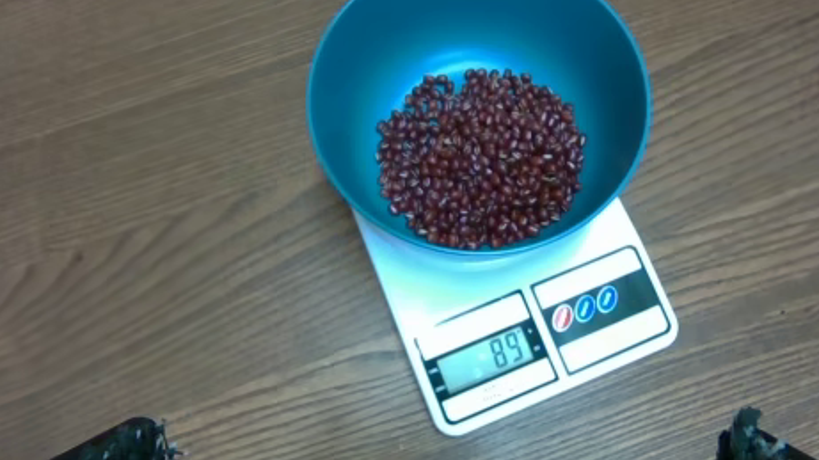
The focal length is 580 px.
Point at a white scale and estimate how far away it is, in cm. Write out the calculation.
Position in the image: (537, 327)
Edge pixels: (400, 328), (638, 238)
Size in pixels = √((638 - 400)² + (328 - 238)²) = 254 px
Actual size ≈ 15.0 cm
Depth = focal length × actual size / size in pixels = 580 × 15.0 / 254 = 34.3 cm
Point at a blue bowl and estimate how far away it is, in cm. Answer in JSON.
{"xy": [477, 96], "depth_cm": 34.4}
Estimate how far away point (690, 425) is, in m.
0.335
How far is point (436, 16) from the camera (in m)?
0.332
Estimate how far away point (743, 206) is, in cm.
37.3
